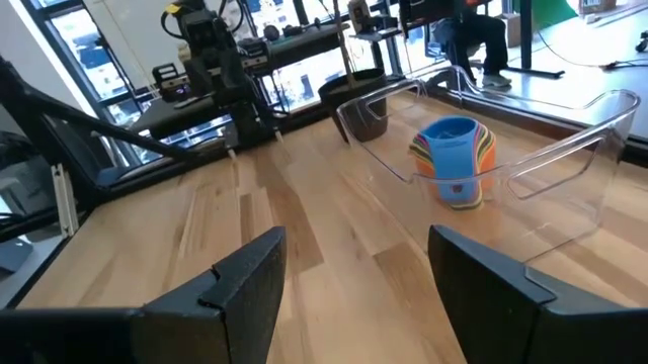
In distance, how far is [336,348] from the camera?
0.249m

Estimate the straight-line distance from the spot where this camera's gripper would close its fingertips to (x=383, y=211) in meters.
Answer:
0.277

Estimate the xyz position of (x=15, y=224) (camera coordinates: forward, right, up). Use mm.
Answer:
(676, -655, -86)

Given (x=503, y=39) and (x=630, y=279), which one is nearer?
(x=630, y=279)

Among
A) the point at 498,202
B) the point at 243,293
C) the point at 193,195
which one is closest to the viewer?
the point at 243,293

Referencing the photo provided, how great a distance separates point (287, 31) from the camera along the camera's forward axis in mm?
1249

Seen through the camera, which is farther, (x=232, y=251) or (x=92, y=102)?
(x=92, y=102)

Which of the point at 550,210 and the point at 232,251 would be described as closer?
the point at 550,210

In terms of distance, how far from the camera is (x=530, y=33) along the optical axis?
10.202 ft

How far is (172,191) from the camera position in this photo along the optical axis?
64.2cm

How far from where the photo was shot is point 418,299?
0.870 feet

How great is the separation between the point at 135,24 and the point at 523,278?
3755mm

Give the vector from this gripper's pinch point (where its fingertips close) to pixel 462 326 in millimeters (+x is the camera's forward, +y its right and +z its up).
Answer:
(-25, 24, -18)

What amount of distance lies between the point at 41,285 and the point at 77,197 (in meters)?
0.259

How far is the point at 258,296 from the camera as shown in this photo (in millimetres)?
75

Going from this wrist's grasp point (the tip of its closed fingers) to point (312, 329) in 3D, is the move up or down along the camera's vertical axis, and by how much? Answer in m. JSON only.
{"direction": "down", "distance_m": 0.102}

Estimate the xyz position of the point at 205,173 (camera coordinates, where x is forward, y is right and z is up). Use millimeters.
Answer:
(673, -257, 21)

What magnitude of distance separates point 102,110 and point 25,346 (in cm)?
417.5

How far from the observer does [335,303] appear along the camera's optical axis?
0.286 m

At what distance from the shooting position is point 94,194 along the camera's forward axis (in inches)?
26.91

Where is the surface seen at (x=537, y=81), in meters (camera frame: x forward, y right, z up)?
(2.791, 1.779, 0.879)

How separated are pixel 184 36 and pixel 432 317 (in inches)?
21.29

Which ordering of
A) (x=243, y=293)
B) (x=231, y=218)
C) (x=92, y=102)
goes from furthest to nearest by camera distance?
1. (x=92, y=102)
2. (x=231, y=218)
3. (x=243, y=293)

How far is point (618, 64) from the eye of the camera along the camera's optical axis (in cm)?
255.7

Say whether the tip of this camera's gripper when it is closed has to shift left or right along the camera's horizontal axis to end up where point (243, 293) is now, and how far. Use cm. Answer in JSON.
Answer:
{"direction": "left", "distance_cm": 2.8}

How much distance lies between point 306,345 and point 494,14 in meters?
4.144

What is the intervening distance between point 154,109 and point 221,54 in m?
0.794
